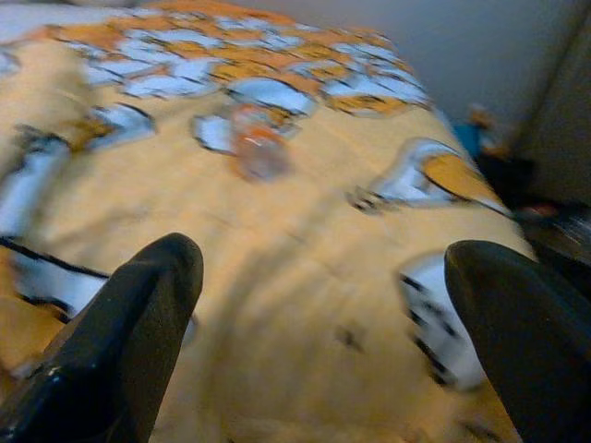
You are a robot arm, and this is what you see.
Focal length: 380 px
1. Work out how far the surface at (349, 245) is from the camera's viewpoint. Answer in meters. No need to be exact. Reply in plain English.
In this image, the depth of the surface at (349, 245) is roughly 0.33 m.
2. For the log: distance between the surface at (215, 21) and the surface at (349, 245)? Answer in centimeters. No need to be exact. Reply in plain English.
Going straight from the surface at (215, 21) to the surface at (349, 245) covers 103 cm.
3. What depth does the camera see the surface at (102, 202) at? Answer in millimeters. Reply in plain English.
The surface at (102, 202) sits 340 mm from the camera.
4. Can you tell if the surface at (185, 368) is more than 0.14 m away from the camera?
yes
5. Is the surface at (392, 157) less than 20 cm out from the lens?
no
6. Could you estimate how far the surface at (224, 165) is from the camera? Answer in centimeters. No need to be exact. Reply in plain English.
The distance between the lens and the surface at (224, 165) is 40 cm.
